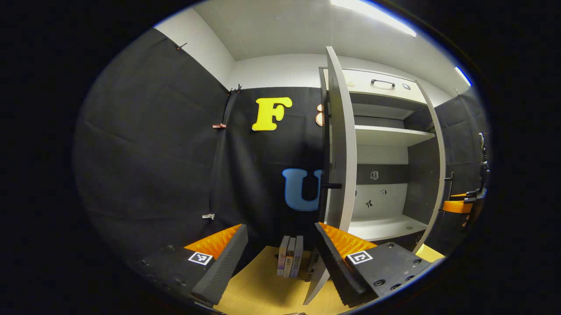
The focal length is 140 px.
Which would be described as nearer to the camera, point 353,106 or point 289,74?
point 353,106

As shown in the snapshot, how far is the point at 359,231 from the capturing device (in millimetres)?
449

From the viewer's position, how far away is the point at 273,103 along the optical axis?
0.873 m

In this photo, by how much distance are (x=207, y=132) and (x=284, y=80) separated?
3.215 feet

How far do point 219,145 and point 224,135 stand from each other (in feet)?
0.264

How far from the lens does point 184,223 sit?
560 mm

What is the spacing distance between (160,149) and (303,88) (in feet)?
3.187

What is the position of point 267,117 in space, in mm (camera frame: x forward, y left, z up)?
(866, 81, 310)

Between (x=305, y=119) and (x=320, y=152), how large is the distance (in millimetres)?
252

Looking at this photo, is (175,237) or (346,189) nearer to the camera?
(346,189)

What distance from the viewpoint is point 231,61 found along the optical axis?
1.400m

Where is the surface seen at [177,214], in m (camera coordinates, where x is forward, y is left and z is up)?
(0.533, 0.534, -0.329)

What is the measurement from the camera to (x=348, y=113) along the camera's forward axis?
186 mm

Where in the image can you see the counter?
[258, 288]

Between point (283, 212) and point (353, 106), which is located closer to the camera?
point (353, 106)

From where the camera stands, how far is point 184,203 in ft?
1.948

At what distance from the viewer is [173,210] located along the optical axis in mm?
512

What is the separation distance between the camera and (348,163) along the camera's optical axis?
0.179 metres
